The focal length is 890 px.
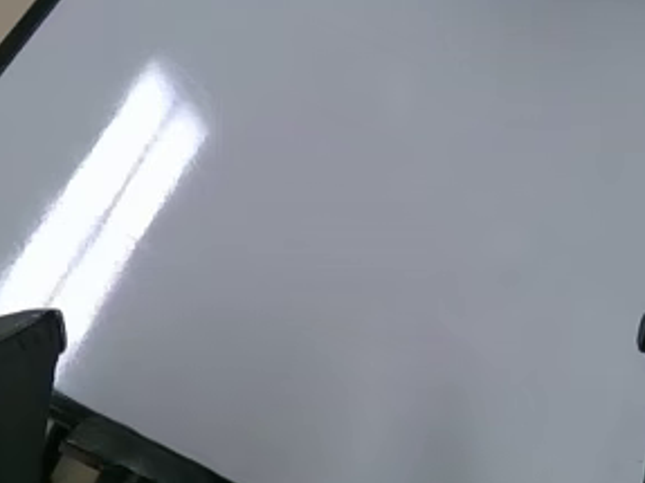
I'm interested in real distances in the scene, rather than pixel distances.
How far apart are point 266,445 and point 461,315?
0.06 m

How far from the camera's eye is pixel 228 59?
22.5 cm

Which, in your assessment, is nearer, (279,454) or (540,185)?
(279,454)

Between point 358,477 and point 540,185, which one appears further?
point 540,185

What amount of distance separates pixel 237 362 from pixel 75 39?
8.6cm

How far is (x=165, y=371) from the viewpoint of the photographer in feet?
0.60

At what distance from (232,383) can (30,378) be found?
96 millimetres

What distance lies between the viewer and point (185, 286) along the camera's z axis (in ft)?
0.63

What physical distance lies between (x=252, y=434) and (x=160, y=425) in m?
0.02

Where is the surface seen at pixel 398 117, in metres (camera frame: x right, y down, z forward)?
(0.020, -0.033, 0.240)

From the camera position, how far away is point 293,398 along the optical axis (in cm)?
19.2

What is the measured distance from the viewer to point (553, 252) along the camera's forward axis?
9.50 inches

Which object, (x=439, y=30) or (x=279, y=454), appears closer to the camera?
(x=279, y=454)

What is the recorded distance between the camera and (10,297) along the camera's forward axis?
6.92 inches

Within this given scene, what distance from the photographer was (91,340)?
17.9 cm

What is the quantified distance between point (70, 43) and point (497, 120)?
0.12 metres

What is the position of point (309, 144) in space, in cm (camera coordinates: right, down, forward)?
(-0.4, -2.4, 22.3)

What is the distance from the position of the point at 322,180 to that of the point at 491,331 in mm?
56

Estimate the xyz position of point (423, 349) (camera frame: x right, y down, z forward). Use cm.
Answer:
(2.4, 2.6, 21.2)

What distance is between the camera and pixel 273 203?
0.695ft

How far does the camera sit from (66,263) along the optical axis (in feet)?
0.60
